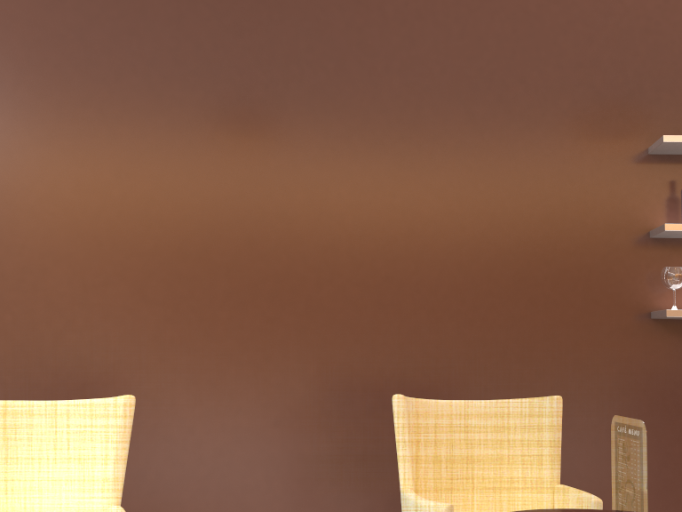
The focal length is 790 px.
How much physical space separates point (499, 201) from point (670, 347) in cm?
115

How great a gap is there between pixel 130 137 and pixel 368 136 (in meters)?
1.18

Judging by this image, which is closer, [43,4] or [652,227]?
[43,4]

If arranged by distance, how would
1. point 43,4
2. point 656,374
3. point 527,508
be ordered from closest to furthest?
point 527,508
point 43,4
point 656,374

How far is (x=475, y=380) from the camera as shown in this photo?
4.00m

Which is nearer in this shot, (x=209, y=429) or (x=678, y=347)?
(x=209, y=429)

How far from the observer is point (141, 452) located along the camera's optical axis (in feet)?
12.0

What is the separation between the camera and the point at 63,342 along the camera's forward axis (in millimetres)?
3623

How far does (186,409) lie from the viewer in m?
3.74

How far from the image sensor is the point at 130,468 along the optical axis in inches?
144

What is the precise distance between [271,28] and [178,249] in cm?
123

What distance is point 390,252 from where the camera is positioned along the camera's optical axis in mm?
4023

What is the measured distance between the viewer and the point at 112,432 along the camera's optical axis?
101 inches

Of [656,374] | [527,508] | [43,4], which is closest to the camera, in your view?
[527,508]

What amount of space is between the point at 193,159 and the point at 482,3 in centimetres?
177

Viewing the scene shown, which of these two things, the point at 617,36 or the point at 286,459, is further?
the point at 617,36

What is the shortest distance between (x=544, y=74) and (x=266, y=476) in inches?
99.6

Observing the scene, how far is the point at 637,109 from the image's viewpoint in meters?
4.16

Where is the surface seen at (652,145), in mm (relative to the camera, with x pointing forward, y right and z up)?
(4070, 1620, 575)

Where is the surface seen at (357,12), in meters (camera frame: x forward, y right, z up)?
(4.13, 0.09, 1.28)

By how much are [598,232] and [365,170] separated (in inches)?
49.9

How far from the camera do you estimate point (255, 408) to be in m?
3.82

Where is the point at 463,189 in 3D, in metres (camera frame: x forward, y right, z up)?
(4.10, 0.64, 0.35)
